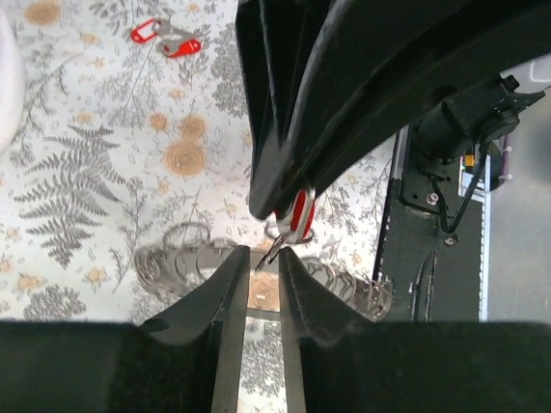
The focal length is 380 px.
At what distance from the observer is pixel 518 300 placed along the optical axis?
42.8 cm

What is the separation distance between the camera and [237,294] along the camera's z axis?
0.312 feet

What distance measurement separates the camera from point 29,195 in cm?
36.9

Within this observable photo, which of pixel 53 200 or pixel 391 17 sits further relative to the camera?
pixel 53 200

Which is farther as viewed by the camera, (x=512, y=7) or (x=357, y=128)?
(x=357, y=128)

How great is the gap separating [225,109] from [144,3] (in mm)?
194

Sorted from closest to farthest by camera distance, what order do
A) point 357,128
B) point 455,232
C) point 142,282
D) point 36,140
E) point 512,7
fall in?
point 512,7 < point 357,128 < point 142,282 < point 36,140 < point 455,232

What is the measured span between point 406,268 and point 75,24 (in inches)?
19.40

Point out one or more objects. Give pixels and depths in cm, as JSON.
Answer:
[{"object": "red key", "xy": [294, 213], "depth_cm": 13.9}]

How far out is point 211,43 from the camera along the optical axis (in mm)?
485

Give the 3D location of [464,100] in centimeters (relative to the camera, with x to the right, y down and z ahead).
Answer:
(18.6, -10.4, 36.9)

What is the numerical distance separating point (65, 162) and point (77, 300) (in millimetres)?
146

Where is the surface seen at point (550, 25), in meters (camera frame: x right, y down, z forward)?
(0.054, -0.035, 0.073)

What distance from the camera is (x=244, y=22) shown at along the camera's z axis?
0.433 feet

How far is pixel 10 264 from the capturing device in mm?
342

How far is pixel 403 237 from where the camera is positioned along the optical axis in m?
0.429

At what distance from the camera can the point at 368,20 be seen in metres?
0.075

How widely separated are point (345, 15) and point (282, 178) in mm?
62
